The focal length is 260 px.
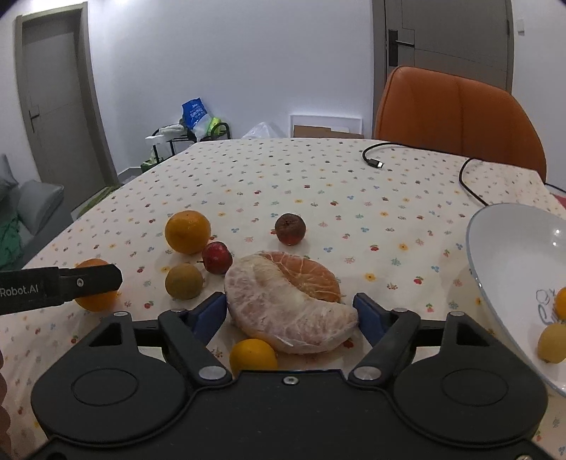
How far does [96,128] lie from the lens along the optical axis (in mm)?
1884

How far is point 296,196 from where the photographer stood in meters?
0.285

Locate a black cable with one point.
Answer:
(373, 162)

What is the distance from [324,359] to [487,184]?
1.109 ft

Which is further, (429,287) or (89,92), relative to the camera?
(89,92)

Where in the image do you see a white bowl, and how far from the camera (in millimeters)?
[509, 255], 170 millimeters

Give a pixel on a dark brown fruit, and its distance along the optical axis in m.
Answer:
(290,228), 0.211 m

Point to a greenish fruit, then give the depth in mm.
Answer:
(184,281), 168 mm

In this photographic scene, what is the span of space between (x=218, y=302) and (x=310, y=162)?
279 millimetres

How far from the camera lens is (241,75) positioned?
1519 millimetres

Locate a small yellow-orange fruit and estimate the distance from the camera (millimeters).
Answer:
[253,356], 119 millimeters

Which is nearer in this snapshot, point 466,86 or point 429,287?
point 429,287

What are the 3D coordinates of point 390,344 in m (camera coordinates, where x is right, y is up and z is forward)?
(0.030, -0.033, 0.071)

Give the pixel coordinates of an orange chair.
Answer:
(456,113)

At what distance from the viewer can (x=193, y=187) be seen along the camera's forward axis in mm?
329

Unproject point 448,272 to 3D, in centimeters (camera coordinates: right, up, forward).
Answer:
(12.2, -3.0, 17.8)

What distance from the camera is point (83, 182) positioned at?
6.510ft

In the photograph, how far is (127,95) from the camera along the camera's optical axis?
183.1 cm

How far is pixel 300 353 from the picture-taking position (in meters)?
0.133

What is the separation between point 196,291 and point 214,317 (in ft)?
0.196

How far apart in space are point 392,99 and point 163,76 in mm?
1977

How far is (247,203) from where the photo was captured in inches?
11.08

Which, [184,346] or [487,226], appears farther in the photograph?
[487,226]
